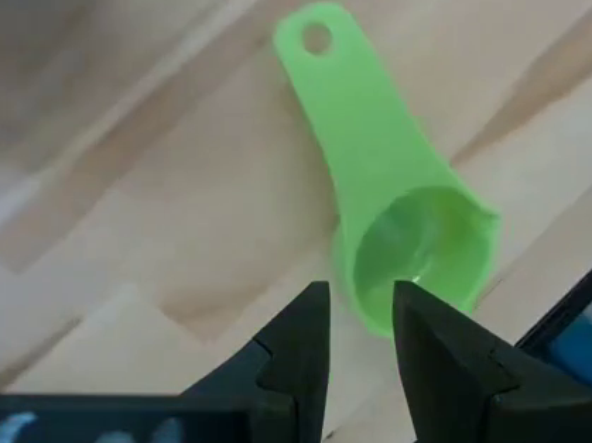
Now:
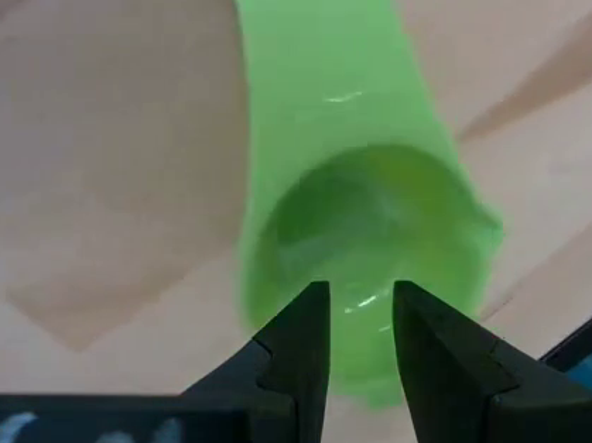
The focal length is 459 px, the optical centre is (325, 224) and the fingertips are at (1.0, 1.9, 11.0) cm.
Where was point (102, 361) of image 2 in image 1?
[222, 349]
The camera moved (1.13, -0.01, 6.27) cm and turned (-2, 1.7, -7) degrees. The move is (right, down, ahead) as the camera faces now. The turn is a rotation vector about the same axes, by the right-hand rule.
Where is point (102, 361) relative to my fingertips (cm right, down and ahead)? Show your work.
Same point in image 1: (222, 349)
Lens distortion: small
With the camera's turn undone = (222, 349) rotated by (2, -1.7, 7) degrees = (195, 319)
Shift in x = 195 - 102 = 93 px
Pixels from centre = 195 - 325 = -130 px
Depth = (focal length · move right - pixels from centre · move ahead) / shift = (459 · 1.13 - (-130) · 6.27) / 93 = (518.67 - (-815.1)) / 93 = 1333.77 / 93 = 14.3 cm
Right of the camera = (x - centre x) · depth / focal length = (102 - 325) · 14.3 / 459 = -6.9 cm
Down from the camera = (y - centre y) · depth / focal length = (361 - 224) · 14.3 / 459 = 4.3 cm
From the fingertips = (right, down, depth) - fingertips = (-6.9, 4.3, 14.3) - (1.0, 1.9, 11.0) = (-7.9, 2.4, 3.3) cm
Between the fingers? no
